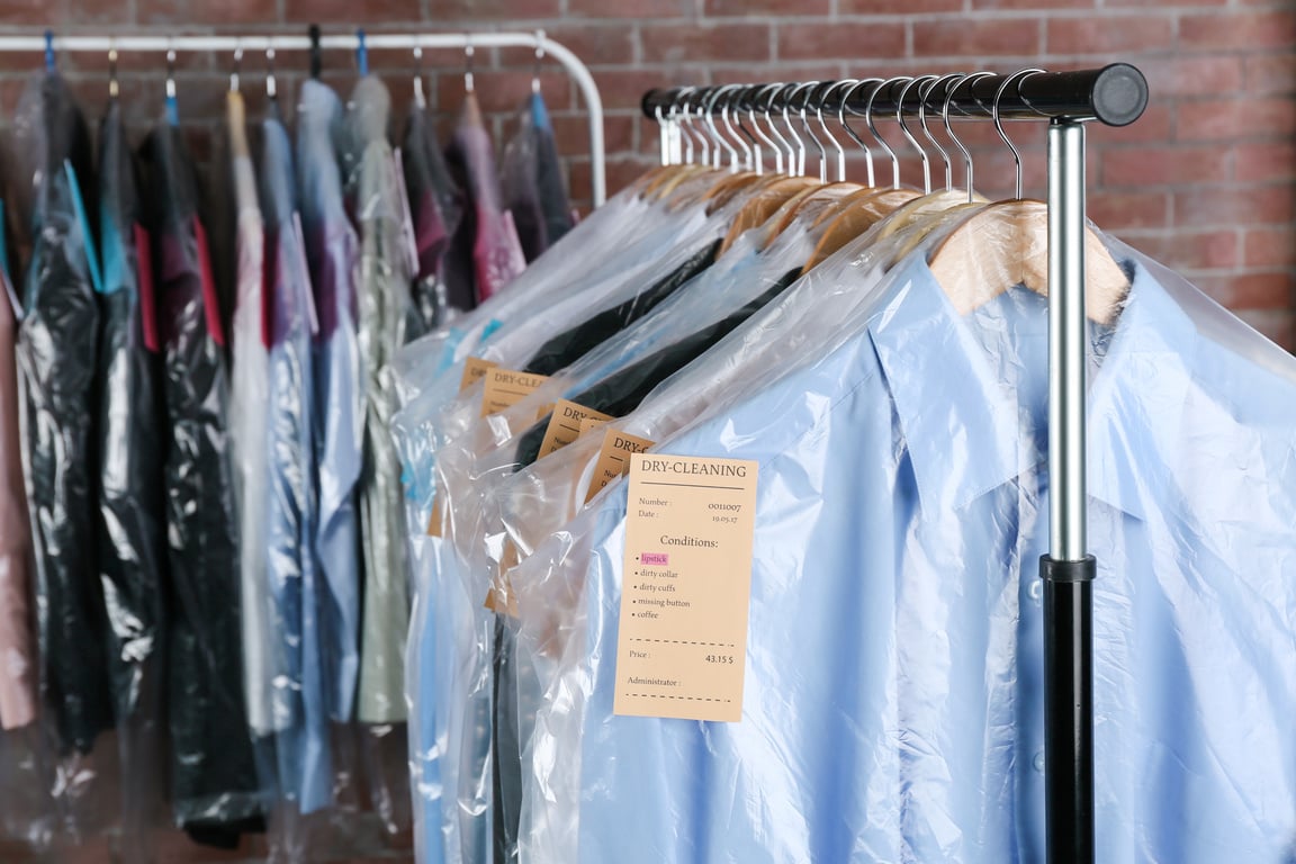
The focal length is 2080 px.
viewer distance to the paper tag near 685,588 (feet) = 5.6
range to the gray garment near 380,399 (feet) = 8.9
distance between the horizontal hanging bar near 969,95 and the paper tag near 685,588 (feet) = 1.6
